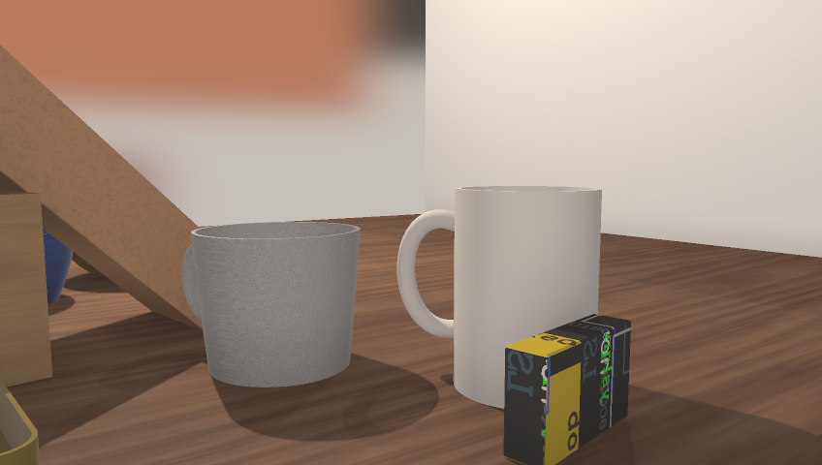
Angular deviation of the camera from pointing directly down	84 degrees
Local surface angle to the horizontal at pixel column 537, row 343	0 degrees
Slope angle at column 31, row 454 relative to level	90 degrees
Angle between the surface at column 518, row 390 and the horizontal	90 degrees
